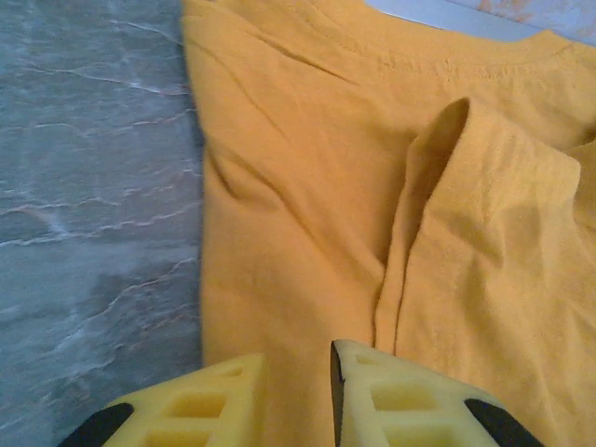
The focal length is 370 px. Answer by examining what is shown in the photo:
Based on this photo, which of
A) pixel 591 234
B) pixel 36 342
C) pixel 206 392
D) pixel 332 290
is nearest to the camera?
pixel 206 392

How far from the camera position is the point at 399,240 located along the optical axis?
0.14m

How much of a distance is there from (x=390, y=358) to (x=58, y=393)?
0.300 ft

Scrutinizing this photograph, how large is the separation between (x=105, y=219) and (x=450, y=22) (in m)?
0.19

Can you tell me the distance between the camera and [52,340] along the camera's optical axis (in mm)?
103

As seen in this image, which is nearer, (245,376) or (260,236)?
(245,376)

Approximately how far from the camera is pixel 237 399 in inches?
2.60

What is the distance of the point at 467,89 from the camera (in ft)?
0.59

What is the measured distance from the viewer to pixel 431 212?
135 millimetres

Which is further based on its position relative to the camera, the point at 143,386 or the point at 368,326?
the point at 368,326

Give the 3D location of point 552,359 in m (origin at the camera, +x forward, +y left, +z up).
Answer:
(0.163, -0.116, -0.061)

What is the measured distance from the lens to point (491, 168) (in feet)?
0.43

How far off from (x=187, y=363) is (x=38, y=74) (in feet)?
0.33

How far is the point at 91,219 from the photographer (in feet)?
0.37

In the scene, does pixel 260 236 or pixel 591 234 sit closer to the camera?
pixel 260 236

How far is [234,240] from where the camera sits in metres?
0.12

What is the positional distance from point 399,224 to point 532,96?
0.12 m

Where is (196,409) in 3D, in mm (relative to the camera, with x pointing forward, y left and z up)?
(68, 18, -35)

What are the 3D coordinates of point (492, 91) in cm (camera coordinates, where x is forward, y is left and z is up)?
(18.5, -10.1, 6.8)

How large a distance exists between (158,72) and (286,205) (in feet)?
0.21

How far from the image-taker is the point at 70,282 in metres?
0.11

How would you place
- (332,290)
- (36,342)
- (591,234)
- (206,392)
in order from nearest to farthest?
(206,392)
(36,342)
(332,290)
(591,234)

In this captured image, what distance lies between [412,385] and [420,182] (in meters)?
0.09
